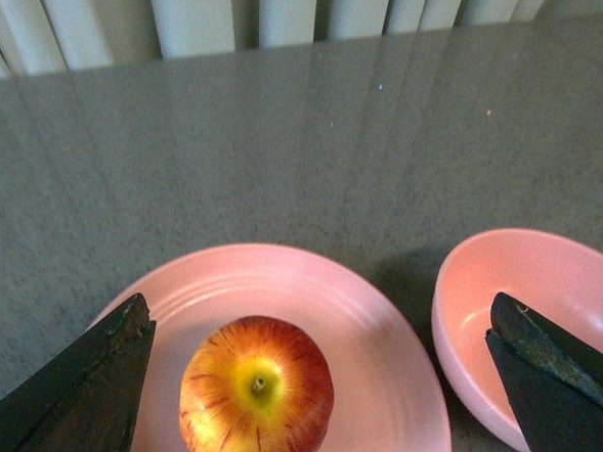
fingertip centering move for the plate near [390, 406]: 2 inches right / 5 inches down
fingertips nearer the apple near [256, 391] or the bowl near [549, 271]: The apple
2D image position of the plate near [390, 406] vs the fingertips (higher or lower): Lower
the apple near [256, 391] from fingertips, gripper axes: 1 inch left / 3 inches down / 1 inch forward
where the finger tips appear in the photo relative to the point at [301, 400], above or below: Above
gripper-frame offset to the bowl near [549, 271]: 6 inches right / 4 inches down / 5 inches forward
